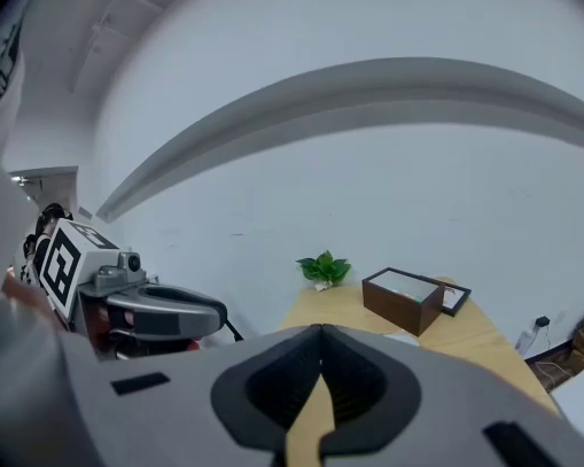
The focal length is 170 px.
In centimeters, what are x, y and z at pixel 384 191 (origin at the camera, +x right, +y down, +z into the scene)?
(33.4, -15.9, 56.3)

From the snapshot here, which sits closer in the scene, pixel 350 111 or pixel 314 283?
pixel 350 111

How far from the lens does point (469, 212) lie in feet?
1.451

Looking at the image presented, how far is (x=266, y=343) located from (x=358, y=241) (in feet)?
2.023

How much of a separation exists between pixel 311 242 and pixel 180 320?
616mm

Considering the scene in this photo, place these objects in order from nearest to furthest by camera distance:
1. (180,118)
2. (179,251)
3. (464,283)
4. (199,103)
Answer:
(464,283), (199,103), (180,118), (179,251)

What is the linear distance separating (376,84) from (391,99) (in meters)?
0.079

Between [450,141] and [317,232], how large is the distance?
2.063ft

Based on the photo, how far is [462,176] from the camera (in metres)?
0.433

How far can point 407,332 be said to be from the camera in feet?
1.114

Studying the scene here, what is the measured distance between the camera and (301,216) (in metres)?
0.709

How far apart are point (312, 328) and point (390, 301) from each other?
394 mm

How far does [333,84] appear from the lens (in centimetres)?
49.4

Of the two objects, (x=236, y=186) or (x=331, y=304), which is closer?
(x=331, y=304)

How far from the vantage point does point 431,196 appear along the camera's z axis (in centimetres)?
49.7

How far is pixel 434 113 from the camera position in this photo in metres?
0.432

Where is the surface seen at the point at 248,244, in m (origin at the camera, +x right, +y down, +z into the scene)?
(-0.212, 0.055, 0.841)

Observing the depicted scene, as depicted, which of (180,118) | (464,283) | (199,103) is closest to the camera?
(464,283)

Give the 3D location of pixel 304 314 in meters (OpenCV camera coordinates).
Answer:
(0.037, 0.271, 0.541)

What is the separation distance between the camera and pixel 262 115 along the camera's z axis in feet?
2.259

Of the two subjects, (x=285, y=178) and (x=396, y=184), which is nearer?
(x=396, y=184)

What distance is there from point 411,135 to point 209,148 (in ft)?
3.051

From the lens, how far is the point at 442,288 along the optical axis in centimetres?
33.4
